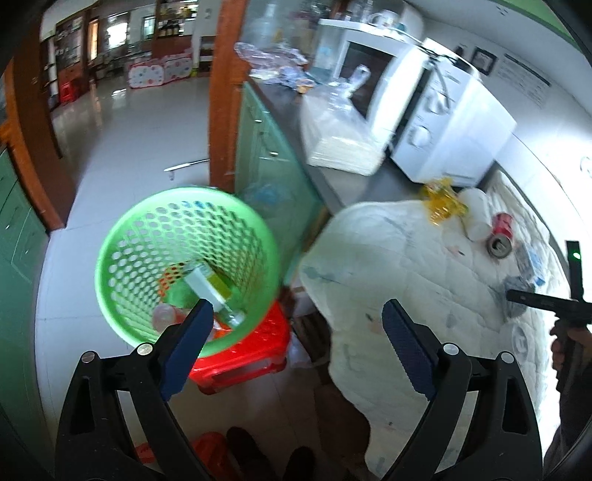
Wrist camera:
Depth-wise, which is further back, the spot at (x=249, y=86) or the red stool at pixel (x=252, y=355)? Tell me briefly. Don't guess: give "can't see it" if it isn't shown.
The spot at (x=249, y=86), I'd say.

Can the camera see the green cabinet right now?
Yes

At which pixel can you see a white microwave, and how far away, in centimeters? Don't guess: give "can't see it" if it isn't shown.
(x=444, y=122), 28.1 centimeters

